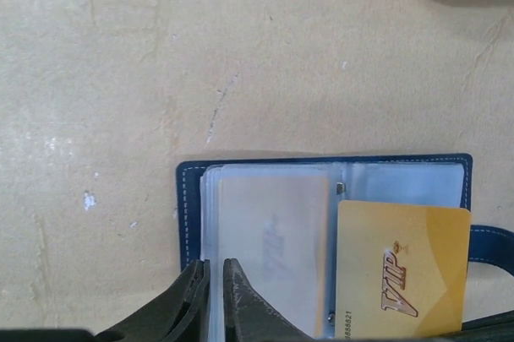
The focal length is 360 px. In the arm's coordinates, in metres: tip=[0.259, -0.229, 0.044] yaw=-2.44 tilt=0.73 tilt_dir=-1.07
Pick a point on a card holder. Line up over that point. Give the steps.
Card holder: pixel (276, 196)
Spot straight below the gripper: (209, 252)
Gap right in the image ≈ 0.032 m
Gap up in the image ≈ 0.027 m
Image right, in the arm's axes = (cos(yaw), sin(yaw)) = (cos(-2.44), sin(-2.44)) = (-0.764, -0.645)
Image up, in the arm's axes = (-sin(yaw), cos(yaw)) = (0.645, -0.764)
Move = gap right · image right + gap up · image up = 0.032 · (-0.764, -0.645) + 0.027 · (0.645, -0.764) = (-0.007, -0.041) m
Goal = tip + move = (0.259, -0.229) + (-0.007, -0.041) = (0.252, -0.270) m
Length of the move = √((-0.007)² + (-0.041)²) = 0.042 m
Lined up before moving (within 0.02 m)? 0.042 ≥ 0.02, so no
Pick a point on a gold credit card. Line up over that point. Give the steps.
Gold credit card: pixel (402, 241)
Spot straight below the gripper: (209, 252)
Gap right in the image ≈ 0.078 m
Gap up in the image ≈ 0.010 m
Image right, in the arm's axes = (cos(yaw), sin(yaw)) = (cos(-2.44), sin(-2.44)) = (-0.764, -0.645)
Image up, in the arm's axes = (-sin(yaw), cos(yaw)) = (0.645, -0.764)
Move = gap right · image right + gap up · image up = 0.078 · (-0.764, -0.645) + 0.010 · (0.645, -0.764) = (-0.053, -0.058) m
Goal = tip + move = (0.259, -0.229) + (-0.053, -0.058) = (0.206, -0.287) m
Length of the move = √((-0.053)² + (-0.058)²) = 0.079 m
Lined up before moving (within 0.02 m)? 0.079 ≥ 0.02, so no
